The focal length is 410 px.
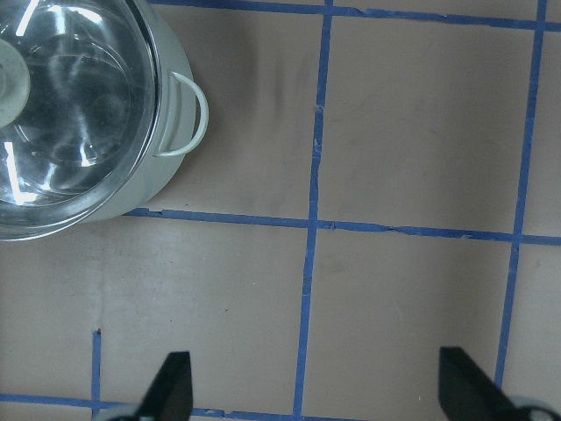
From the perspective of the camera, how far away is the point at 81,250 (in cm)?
47.7

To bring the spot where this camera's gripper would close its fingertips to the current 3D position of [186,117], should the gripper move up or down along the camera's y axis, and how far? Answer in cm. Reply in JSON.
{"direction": "up", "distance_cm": 14.4}

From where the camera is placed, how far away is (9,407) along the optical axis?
49.5 cm

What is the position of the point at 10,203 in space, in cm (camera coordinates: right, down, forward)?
(-23.2, -0.6, 34.6)

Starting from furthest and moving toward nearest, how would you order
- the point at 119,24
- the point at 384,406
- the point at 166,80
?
the point at 384,406 > the point at 119,24 > the point at 166,80

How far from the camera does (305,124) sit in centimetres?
46.0

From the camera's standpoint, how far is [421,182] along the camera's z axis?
464mm

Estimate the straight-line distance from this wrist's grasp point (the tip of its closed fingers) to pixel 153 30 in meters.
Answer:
0.284

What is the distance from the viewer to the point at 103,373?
1.605 feet

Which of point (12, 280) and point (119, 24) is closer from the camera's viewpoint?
point (119, 24)

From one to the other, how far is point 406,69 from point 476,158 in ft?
0.418

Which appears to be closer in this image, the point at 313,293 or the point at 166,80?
the point at 166,80

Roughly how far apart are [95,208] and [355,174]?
273 mm

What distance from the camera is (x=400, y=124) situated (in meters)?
0.459

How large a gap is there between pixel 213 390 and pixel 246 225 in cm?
20.3

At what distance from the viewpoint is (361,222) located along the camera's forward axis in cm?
46.9

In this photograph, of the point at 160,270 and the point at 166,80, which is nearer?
the point at 166,80

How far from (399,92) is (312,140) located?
0.361 ft

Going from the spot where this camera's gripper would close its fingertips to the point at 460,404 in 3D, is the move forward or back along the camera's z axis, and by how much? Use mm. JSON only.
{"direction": "back", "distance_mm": 33}

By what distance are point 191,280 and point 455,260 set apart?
1.008 feet

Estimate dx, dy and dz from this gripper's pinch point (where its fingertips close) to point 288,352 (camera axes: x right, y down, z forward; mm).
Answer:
(-4, 110, 323)

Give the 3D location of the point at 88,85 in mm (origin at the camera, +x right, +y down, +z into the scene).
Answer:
(-181, -117, 379)

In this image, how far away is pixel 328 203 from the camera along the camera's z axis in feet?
1.534

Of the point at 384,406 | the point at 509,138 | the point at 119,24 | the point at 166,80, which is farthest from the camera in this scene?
the point at 384,406

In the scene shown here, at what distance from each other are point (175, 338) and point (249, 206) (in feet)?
0.593

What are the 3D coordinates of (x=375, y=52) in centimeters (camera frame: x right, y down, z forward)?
(10.3, -17.6, 45.2)

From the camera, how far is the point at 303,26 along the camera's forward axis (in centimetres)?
45.0
